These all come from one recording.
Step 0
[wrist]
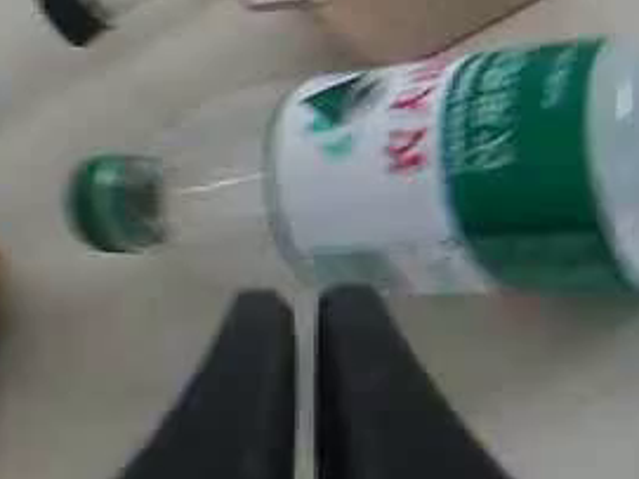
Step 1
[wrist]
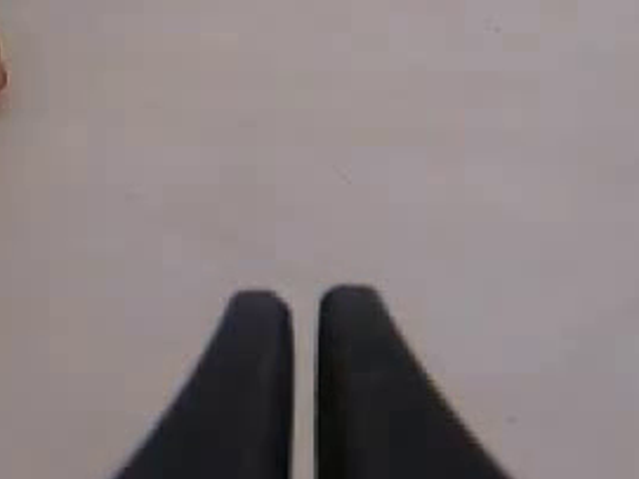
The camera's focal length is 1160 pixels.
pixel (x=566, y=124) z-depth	0.41 meters
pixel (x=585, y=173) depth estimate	0.39 meters
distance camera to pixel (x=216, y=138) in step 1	0.42 meters
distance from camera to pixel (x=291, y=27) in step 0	0.45 meters
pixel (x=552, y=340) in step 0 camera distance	0.31 meters
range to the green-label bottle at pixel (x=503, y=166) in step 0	0.27 meters
